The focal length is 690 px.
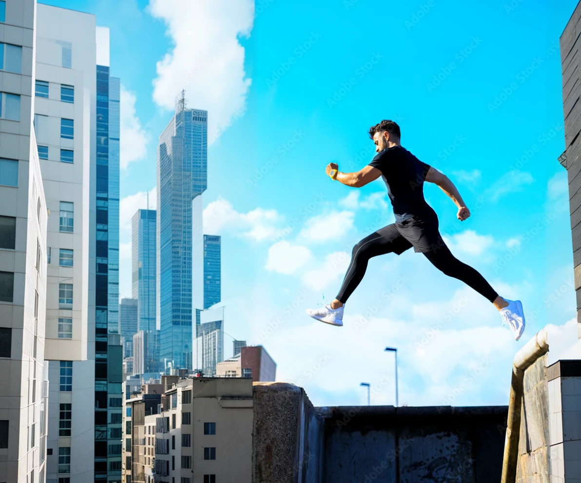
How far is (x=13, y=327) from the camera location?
102 ft

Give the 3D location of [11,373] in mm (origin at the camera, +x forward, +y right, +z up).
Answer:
(30703, -12358, -5839)

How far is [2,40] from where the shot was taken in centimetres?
3303

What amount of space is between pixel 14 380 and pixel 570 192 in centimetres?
2754

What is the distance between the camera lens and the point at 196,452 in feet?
237

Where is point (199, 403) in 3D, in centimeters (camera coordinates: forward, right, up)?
(7525, -987, -1764)

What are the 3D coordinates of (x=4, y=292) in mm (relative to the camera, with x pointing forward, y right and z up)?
(31141, -12863, -2310)

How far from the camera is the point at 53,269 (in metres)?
60.1

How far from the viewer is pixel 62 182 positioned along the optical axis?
60.4m

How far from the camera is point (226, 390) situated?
2072cm

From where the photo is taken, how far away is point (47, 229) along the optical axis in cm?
5625

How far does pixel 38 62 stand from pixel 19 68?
35.1 m

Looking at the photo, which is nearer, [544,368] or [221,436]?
[544,368]

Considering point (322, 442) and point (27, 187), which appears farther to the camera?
point (27, 187)

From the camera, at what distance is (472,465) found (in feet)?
23.1

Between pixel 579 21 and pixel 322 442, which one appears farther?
pixel 579 21

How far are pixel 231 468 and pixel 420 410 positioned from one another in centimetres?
222

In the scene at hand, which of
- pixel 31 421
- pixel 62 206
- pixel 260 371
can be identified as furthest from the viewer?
pixel 62 206

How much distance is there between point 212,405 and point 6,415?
85.5 ft

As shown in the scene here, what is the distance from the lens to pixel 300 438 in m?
5.67

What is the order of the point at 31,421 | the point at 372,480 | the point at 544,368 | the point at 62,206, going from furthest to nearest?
the point at 62,206 > the point at 31,421 > the point at 372,480 > the point at 544,368

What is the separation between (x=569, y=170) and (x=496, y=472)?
31321mm

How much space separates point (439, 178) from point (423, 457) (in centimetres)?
304
